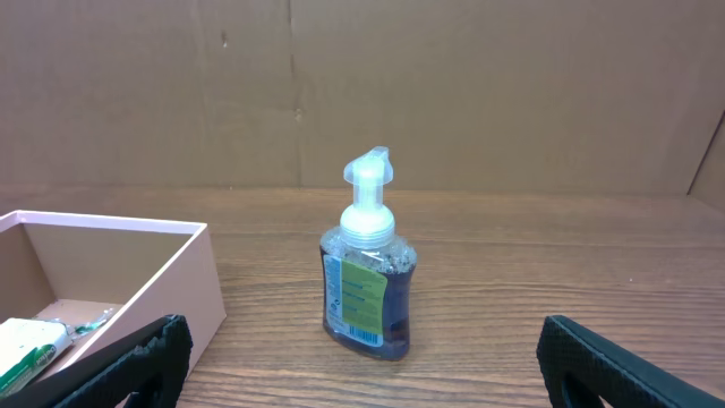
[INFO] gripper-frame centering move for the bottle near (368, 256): 0.2 inches to the right; 3.2 inches down
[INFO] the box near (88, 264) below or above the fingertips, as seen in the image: above
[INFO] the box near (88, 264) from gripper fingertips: 14.1 inches
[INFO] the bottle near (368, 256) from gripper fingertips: 7.1 inches
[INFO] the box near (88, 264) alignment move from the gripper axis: 10.2 inches to the left; 5.0 inches down
